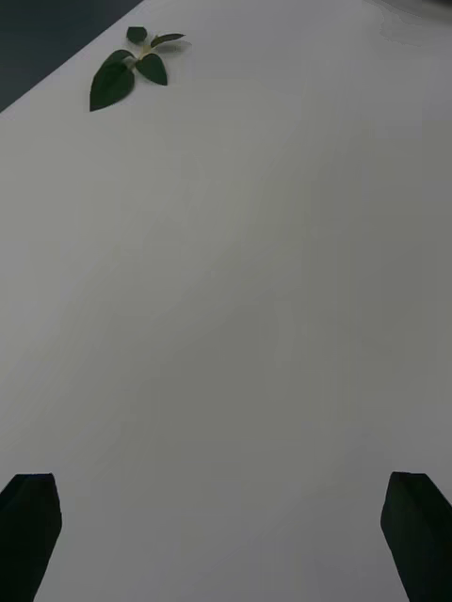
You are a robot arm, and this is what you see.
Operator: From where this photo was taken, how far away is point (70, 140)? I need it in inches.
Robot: approximately 16.5 inches
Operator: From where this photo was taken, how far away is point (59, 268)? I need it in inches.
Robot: approximately 13.7 inches
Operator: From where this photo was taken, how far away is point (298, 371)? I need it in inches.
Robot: approximately 11.6 inches
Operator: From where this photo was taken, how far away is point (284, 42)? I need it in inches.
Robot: approximately 18.7 inches
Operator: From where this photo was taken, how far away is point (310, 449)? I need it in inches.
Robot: approximately 10.6 inches
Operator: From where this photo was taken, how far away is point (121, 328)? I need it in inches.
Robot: approximately 12.5 inches
